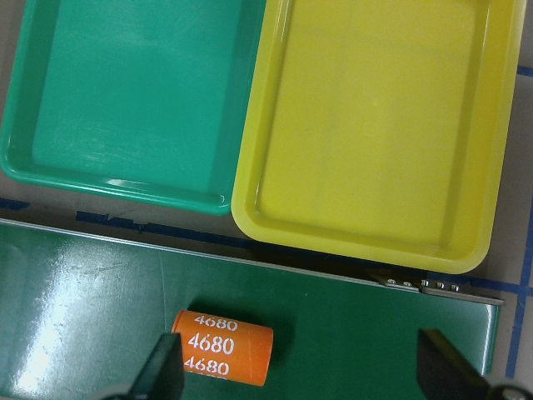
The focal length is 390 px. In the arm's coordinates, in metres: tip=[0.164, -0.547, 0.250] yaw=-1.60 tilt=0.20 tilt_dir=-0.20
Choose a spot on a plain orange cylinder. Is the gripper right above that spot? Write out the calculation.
Plain orange cylinder: pixel (222, 347)
Going straight down, the gripper lands at: (276, 284)
Gap right in the picture ≈ -0.045 m
Gap up in the picture ≈ -0.046 m
Picture right, in the arm's axes = (cos(yaw), sin(yaw)) = (cos(-1.60), sin(-1.60)) = (-0.029, -1.000)
Picture up, in the arm's axes = (-sin(yaw), cos(yaw)) = (1.000, -0.029)
Move = gap right × picture right + gap up × picture up = -0.045 × (-0.029, -1.000) + (-0.046) × (1.000, -0.029) = (-0.045, 0.046) m
New position = tip + move = (0.164, -0.547) + (-0.045, 0.046) = (0.119, -0.501) m
Distance to move = √((-0.045)² + 0.046²) = 0.064 m
Lined up (within 0.02 m)? 0.064 ≥ 0.02, so no
